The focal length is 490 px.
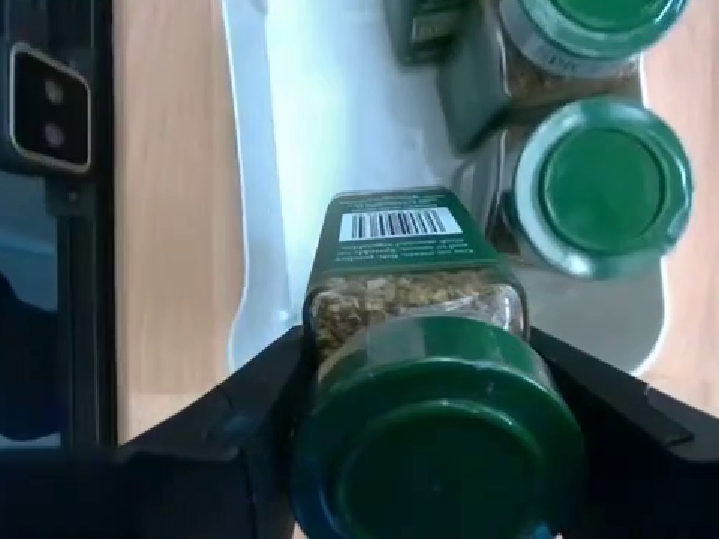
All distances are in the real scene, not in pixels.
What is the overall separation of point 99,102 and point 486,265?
0.702 ft

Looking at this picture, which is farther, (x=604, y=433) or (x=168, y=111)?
(x=168, y=111)

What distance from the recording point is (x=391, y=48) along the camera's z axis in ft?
0.74

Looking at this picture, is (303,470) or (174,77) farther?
(174,77)

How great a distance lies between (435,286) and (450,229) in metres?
0.03

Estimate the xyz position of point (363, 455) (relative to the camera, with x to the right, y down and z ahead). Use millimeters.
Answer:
(1, 27, 69)

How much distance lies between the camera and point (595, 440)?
0.236ft

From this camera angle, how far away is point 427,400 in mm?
67

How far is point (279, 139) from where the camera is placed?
0.752 feet

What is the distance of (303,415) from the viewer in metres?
0.07

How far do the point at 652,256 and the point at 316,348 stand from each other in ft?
0.28

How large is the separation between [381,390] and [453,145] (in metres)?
0.17

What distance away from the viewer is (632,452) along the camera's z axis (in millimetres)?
64

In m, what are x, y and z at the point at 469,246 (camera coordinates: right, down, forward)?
(0.023, -0.005, 0.102)

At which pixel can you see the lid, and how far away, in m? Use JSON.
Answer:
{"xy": [439, 427], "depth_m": 0.067}

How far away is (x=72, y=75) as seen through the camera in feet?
0.70

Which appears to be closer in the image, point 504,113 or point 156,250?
point 504,113

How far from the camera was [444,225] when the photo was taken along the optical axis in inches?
4.57
